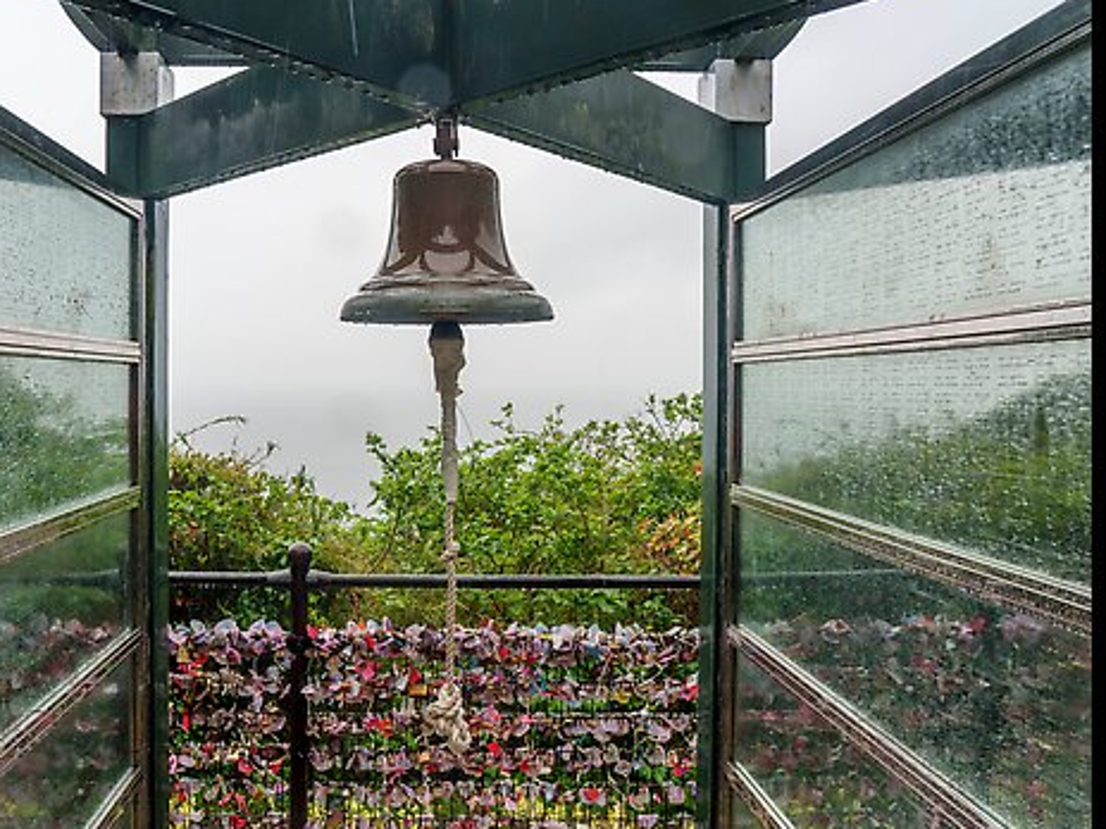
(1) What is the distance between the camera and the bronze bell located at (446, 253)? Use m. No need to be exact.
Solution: The depth is 2.64 metres.
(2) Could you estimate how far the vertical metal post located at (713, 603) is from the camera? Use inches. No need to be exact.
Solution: It's roughly 133 inches from the lens.
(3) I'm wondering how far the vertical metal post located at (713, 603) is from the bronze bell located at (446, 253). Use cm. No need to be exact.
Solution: Estimated: 124 centimetres.
